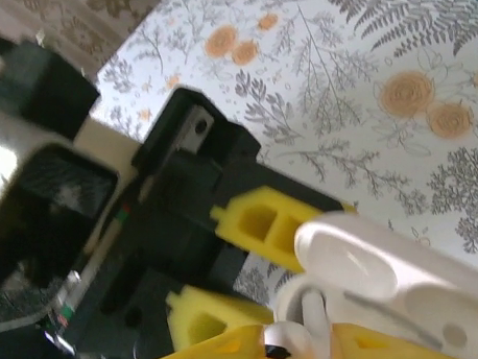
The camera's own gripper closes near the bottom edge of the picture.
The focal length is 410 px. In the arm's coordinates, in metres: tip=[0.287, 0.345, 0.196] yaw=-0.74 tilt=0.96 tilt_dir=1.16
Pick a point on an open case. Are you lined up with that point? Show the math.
Open case: at (414, 300)
Going straight down, the gripper lands at: (323, 348)
Gap right in the image ≈ 0.026 m
Gap up in the image ≈ 0.009 m
Image right, in the arm's axes = (cos(yaw), sin(yaw)) = (cos(-0.74), sin(-0.74)) = (0.738, -0.674)
Image up, in the arm's axes = (-sin(yaw), cos(yaw)) = (0.674, 0.738)
Move = gap right × image right + gap up × image up = 0.026 × (0.738, -0.674) + 0.009 × (0.674, 0.738) = (0.025, -0.011) m
Goal = tip + move = (0.287, 0.345) + (0.025, -0.011) = (0.312, 0.334) m
Length of the move = √(0.025² + (-0.011)²) = 0.027 m
Lined up (within 0.02 m)? 0.027 ≥ 0.02, so no
